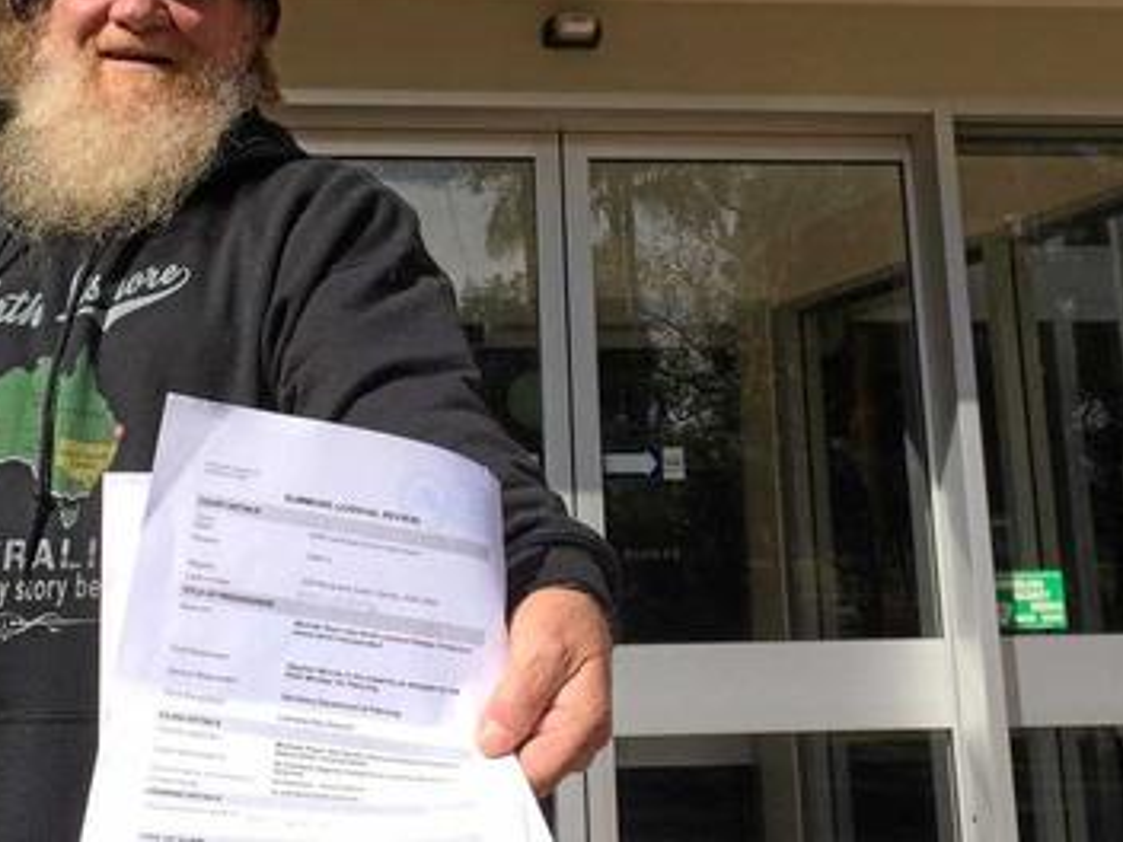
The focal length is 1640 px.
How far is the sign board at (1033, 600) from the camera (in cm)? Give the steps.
Opposite edges: (997, 600), (1068, 600)
Physical size ≈ 22.0 cm
Apparent size = 1068 - 997 = 71 px
Distance = focal length · physical size / apparent size = 1640 · 22.0 / 71 = 508.2 cm
